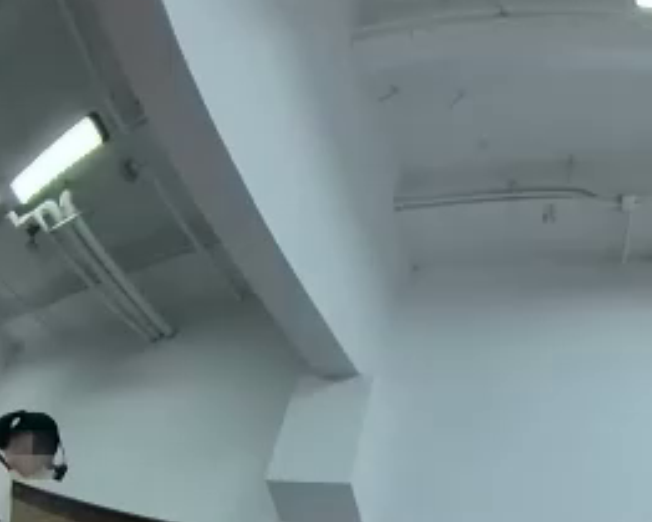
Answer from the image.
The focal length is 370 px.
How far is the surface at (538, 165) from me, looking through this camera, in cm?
204.4 centimeters.

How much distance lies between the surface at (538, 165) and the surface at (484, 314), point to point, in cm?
96.7 centimeters.

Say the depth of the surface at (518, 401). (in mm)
1418 millimeters.

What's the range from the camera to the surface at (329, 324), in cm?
158.9 centimeters.

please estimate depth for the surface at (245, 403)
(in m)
2.282 meters.

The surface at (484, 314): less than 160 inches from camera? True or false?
True.

